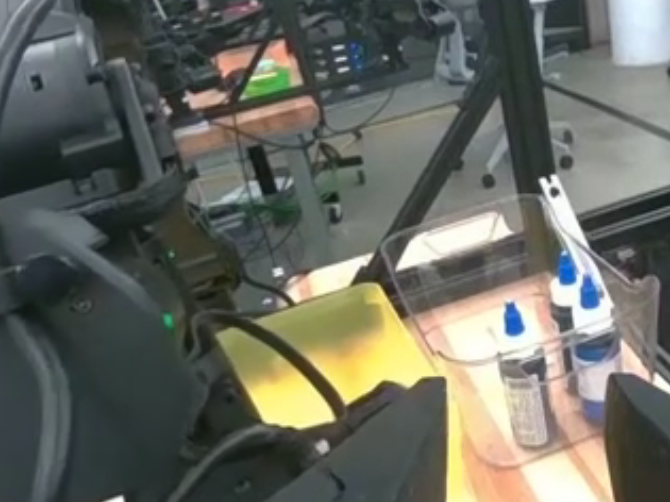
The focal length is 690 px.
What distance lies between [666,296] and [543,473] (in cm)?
37.9

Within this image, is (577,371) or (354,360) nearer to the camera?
(577,371)

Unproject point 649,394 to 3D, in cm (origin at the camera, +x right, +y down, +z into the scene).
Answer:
(4.4, 2.0, 9.0)

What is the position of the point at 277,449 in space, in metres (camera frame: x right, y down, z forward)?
(-0.022, 0.082, 0.289)

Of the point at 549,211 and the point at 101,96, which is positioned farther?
the point at 549,211

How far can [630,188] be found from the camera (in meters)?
2.704

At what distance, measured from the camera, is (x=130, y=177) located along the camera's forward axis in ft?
0.858

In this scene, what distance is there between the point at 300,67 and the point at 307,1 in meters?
0.282

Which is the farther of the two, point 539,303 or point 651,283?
point 539,303

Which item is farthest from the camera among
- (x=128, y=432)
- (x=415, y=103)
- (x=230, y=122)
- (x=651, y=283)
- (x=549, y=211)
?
(x=415, y=103)

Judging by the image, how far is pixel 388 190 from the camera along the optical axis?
3.332 metres

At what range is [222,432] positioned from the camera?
0.940ft

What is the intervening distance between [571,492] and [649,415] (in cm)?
42.2

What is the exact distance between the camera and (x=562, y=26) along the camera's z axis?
474.2cm

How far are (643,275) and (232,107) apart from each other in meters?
1.422

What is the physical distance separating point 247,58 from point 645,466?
2.365m

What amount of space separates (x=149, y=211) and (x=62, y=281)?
0.053m

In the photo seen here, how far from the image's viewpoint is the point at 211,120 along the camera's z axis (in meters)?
1.923

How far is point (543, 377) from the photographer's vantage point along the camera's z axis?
471 mm

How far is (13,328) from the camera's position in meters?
0.208

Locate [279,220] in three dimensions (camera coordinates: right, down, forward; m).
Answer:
(-0.210, -0.124, 2.938)

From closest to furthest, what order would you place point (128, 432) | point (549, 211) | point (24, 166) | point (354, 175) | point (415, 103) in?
point (128, 432)
point (24, 166)
point (549, 211)
point (354, 175)
point (415, 103)

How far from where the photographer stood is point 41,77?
24.8 cm
